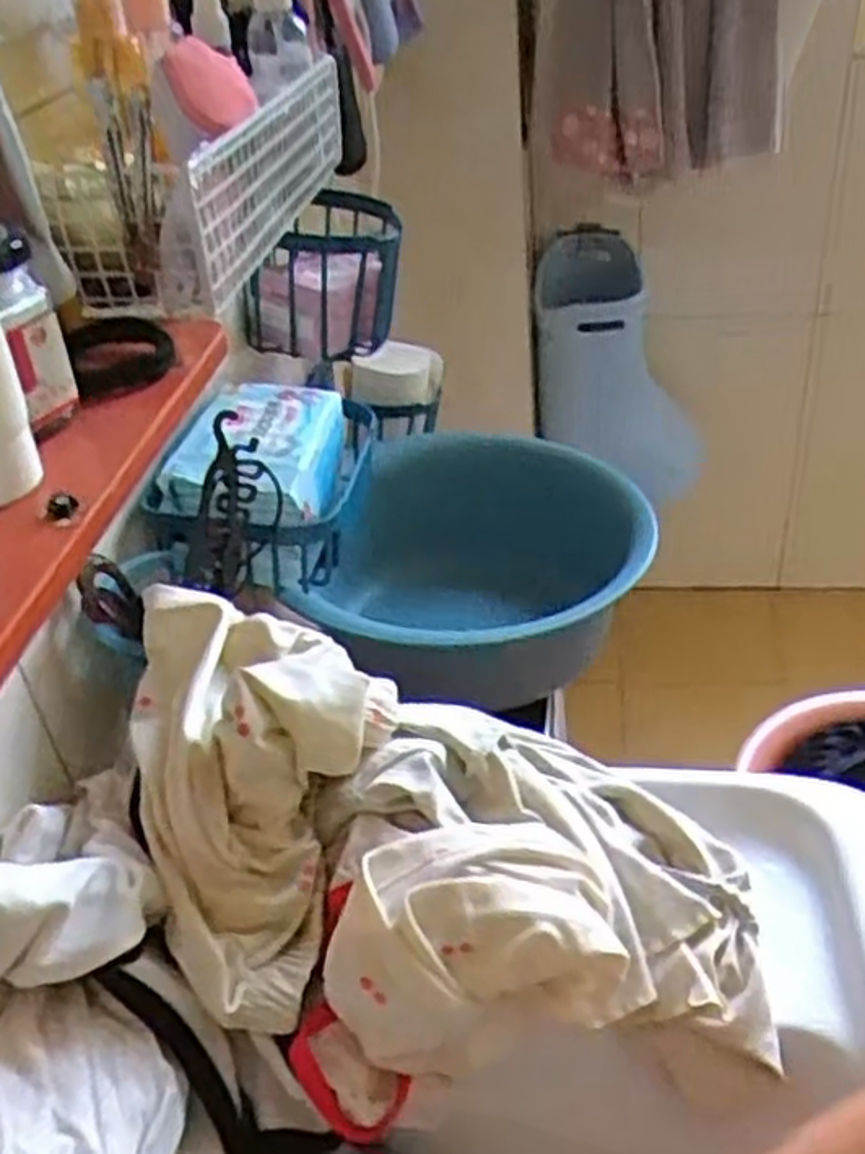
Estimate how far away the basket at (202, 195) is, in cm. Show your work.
Edges: (59, 251), (340, 146)
Real size: about 17.3 cm
Size in pixels = sqrt((340 - 59)^2 + (251 - 146)^2) = 300 px
Focal length: about 1030 px
Depth = focal length * real size / size in pixels = 1030 * 17.3 / 300 = 59.4 cm
